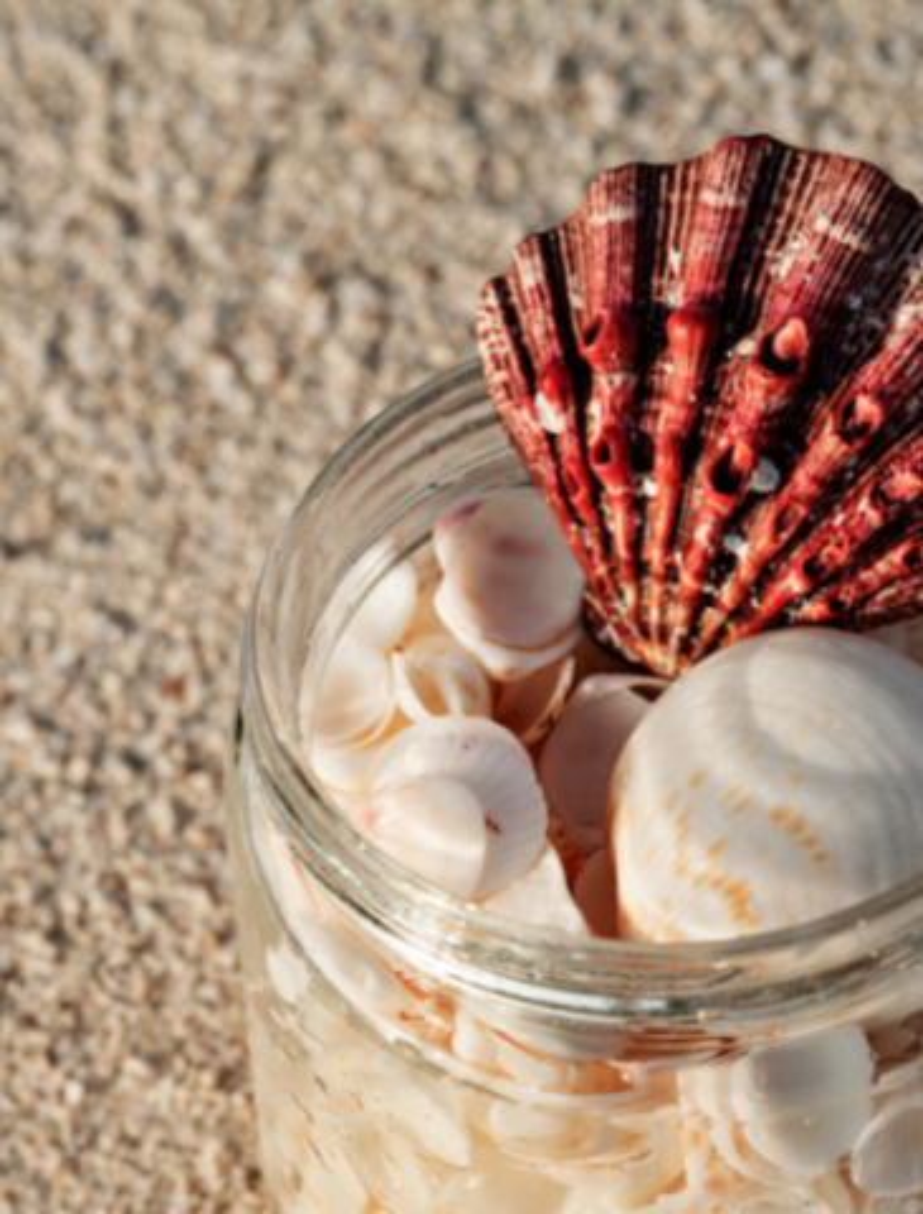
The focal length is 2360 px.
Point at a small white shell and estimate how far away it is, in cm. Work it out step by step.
Location: (590, 752)
Edge pixels: (570, 833), (615, 676)
Span in the image = sqrt((615 - 570)^2 + (833 - 676)^2) = 163 px
Real span ≈ 1.9 cm
Distance = focal length * real span / span in the image = 2360 * 1.9 / 163 = 27.5 cm
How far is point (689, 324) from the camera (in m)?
0.255
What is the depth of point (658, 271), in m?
0.258
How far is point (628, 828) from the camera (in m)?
0.254
